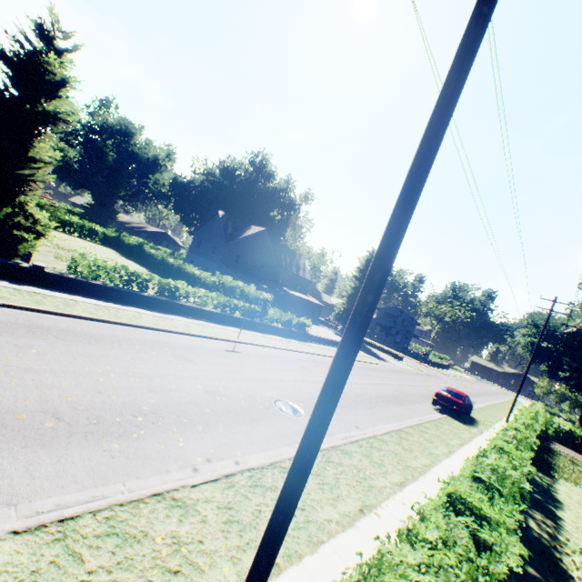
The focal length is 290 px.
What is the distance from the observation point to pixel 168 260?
34.0m

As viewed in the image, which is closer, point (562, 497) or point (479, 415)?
point (562, 497)

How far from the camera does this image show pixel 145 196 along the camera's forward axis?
77.0 m

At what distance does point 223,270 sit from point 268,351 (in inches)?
1055

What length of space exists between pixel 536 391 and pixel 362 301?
9077 cm

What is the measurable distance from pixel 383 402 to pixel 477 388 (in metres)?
44.4

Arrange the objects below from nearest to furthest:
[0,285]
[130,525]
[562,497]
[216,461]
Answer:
[130,525] → [216,461] → [0,285] → [562,497]

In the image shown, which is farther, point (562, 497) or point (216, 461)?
point (562, 497)

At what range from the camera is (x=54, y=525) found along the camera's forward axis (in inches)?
144

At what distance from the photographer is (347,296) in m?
50.9

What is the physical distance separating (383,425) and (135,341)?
10.7 m

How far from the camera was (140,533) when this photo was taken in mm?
3986

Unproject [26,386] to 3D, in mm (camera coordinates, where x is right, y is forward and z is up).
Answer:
(-5599, 6168, -2014)

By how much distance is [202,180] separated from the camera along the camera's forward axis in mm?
57500

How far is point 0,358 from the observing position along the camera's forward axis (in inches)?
265

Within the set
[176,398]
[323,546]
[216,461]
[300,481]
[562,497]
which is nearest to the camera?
[300,481]

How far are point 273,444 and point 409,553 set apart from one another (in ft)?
16.2

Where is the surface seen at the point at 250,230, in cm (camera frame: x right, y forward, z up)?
(-624, 4491, 933)

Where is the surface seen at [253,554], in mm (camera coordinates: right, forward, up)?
(-561, 4328, -3916)

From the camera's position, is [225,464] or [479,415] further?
[479,415]

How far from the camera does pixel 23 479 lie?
4.20 metres

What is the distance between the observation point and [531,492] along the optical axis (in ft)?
38.0

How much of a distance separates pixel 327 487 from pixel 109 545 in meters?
4.44
